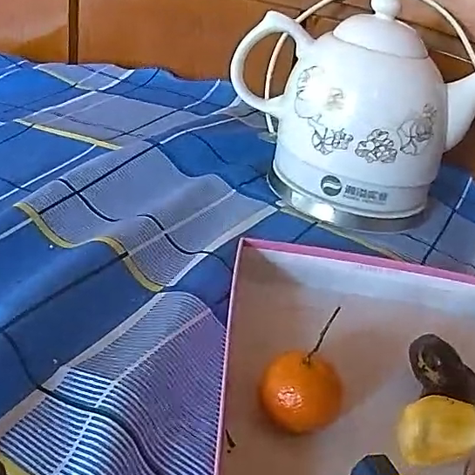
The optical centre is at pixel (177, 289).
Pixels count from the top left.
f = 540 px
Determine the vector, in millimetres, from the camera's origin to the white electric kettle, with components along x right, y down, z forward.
(147, -160, 377)

